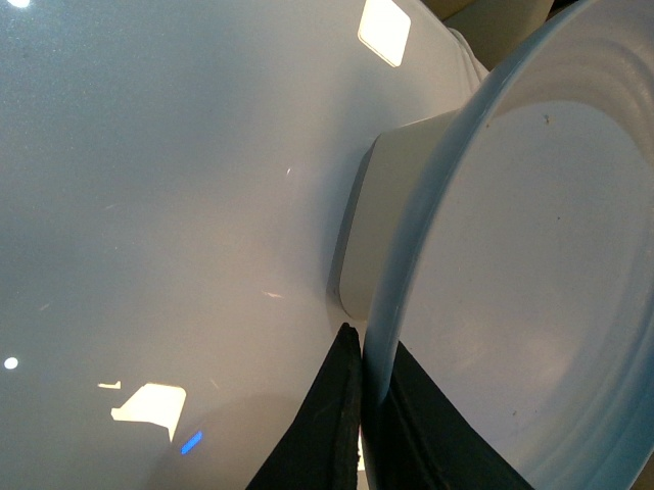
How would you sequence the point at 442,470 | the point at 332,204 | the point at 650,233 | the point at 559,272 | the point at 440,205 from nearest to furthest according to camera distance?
the point at 442,470
the point at 440,205
the point at 559,272
the point at 650,233
the point at 332,204

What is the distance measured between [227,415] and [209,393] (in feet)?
0.104

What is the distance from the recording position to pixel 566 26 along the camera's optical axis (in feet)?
0.352

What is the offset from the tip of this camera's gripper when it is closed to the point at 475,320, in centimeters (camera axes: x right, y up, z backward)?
(4.0, -0.1, -3.1)

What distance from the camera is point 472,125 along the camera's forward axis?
0.084 metres

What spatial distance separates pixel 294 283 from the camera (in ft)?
1.507

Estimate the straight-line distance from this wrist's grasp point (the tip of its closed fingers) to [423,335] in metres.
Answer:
0.028

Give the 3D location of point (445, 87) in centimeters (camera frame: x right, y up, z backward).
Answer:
(18.4, 25.4, -63.0)

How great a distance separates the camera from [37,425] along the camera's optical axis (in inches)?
12.47

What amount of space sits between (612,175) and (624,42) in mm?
51

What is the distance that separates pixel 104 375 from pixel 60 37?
0.283 m

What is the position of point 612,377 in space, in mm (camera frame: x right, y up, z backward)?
(137, -61, -194)

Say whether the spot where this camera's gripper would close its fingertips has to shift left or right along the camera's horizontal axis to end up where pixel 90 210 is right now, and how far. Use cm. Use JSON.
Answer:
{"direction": "left", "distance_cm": 20.8}

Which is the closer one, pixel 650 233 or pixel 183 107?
pixel 650 233

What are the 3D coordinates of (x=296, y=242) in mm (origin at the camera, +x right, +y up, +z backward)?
(-34, 9, -461)

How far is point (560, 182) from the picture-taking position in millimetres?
144

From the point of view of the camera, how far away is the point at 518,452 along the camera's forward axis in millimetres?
169

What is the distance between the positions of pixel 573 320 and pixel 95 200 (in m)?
0.354

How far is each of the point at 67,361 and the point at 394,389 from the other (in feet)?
1.129

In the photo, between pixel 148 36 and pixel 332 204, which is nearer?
pixel 148 36

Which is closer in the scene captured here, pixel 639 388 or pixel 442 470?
pixel 442 470

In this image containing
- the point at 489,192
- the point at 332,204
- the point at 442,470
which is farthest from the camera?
the point at 332,204

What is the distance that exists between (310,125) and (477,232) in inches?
15.09

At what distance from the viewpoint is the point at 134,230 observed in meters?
0.362

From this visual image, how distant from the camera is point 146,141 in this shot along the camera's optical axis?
369 millimetres

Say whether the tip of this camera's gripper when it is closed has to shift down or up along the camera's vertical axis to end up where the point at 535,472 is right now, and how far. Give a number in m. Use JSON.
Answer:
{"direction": "down", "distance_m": 0.074}

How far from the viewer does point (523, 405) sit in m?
0.167
